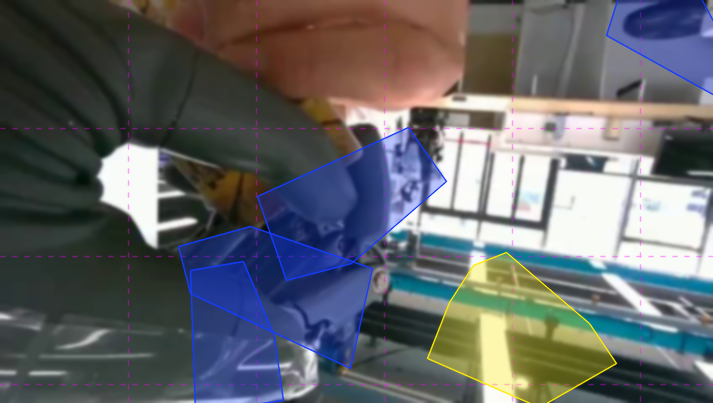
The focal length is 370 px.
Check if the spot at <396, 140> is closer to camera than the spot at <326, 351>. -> Nope
